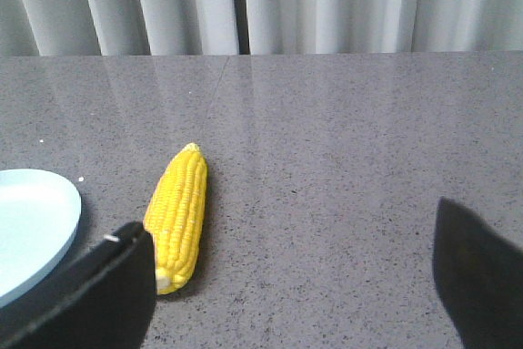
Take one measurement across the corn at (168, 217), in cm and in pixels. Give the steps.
Physical size ≈ 4.7 cm
Edges: (145, 215), (202, 220)
Apparent size = √((202 - 145)² + (220 - 215)²) = 57 px
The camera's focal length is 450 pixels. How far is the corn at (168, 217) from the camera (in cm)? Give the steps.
Distance = focal length × physical size / apparent size = 450 × 4.7 / 57 = 37.1 cm
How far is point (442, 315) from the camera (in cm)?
33.7
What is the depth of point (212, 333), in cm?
32.9
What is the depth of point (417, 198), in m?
0.446
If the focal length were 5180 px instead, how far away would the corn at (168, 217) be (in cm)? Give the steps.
Distance = focal length × physical size / apparent size = 5180 × 4.7 / 57 = 427.1 cm
